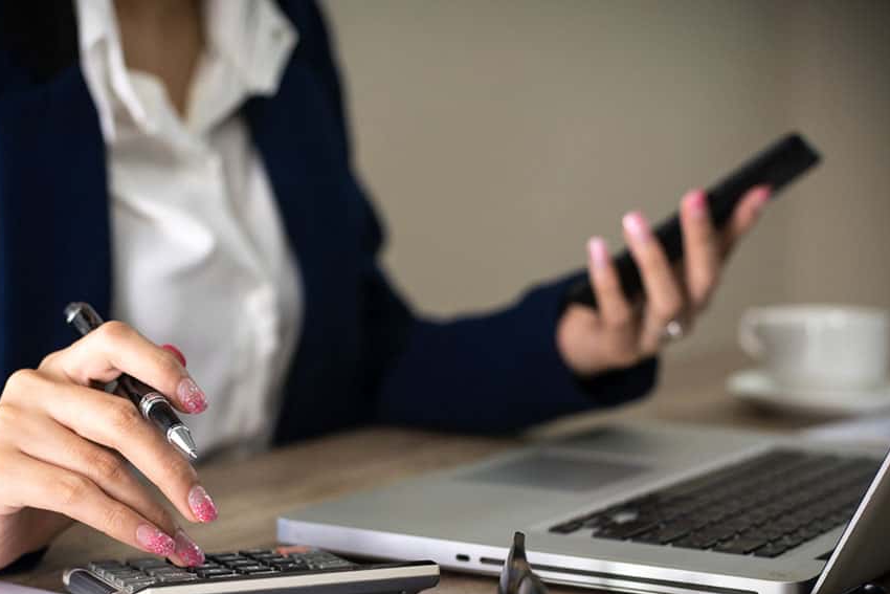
> Now determine: the laptop keyboard seen at (742, 505) or the calculator seen at (247, 593), which is farther from the camera?
The laptop keyboard.
> What's the actual width across the pen seen at (138, 388)?
1 centimeter.
> Along whichever side is longest, how long is the black smartphone seen at (719, 209)?
15 centimeters.
